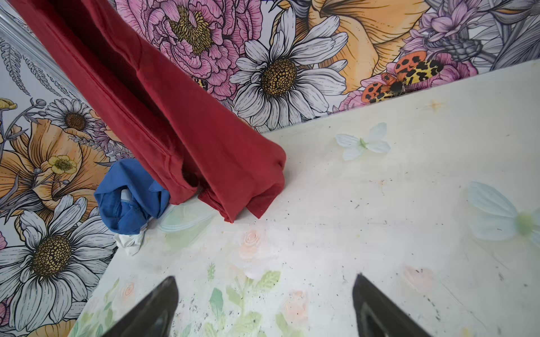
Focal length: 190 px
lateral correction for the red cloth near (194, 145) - Left 9.5 cm
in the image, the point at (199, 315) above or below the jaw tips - Below
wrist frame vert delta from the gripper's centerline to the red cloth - Up 0.7 cm
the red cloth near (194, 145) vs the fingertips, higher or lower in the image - Higher
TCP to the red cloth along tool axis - 19.0 cm
